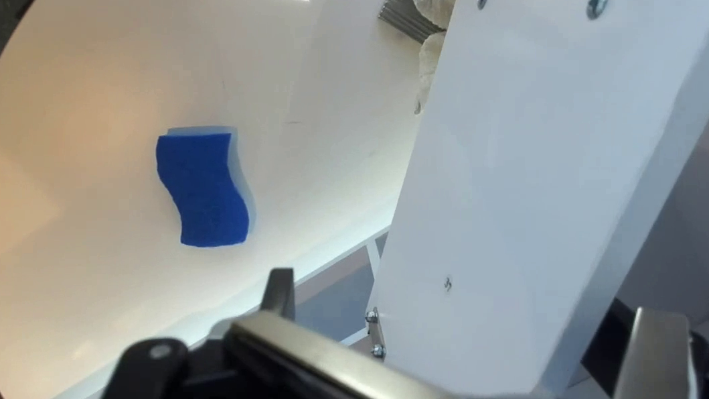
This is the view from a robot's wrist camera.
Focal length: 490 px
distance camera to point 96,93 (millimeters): 438
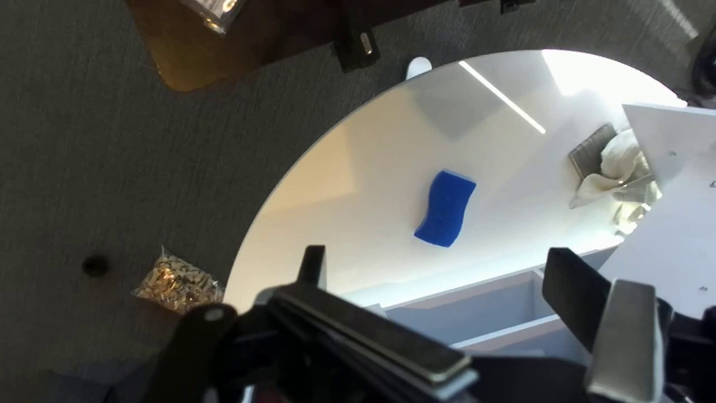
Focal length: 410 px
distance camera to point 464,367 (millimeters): 76
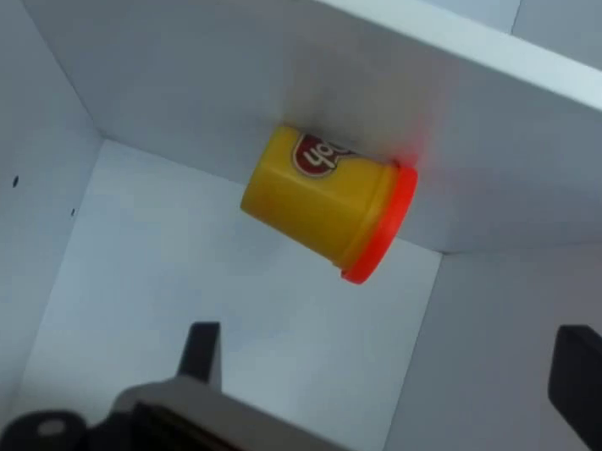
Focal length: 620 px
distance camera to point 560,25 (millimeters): 399
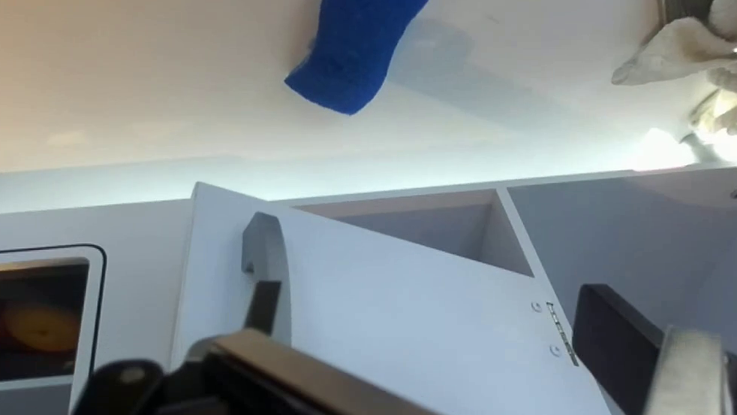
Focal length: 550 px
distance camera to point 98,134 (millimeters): 454
